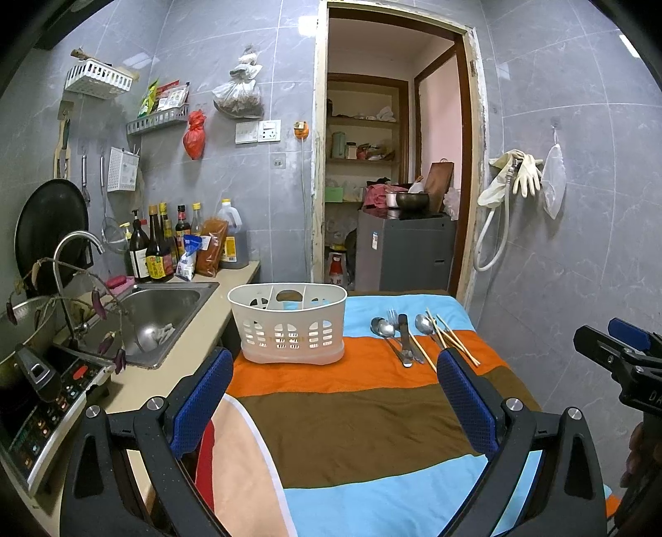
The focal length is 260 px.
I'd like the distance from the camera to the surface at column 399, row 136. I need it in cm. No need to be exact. 197
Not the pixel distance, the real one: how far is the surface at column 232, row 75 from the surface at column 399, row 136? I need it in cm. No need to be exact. 173
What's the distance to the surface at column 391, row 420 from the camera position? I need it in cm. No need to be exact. 31
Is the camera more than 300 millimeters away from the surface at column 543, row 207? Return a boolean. True
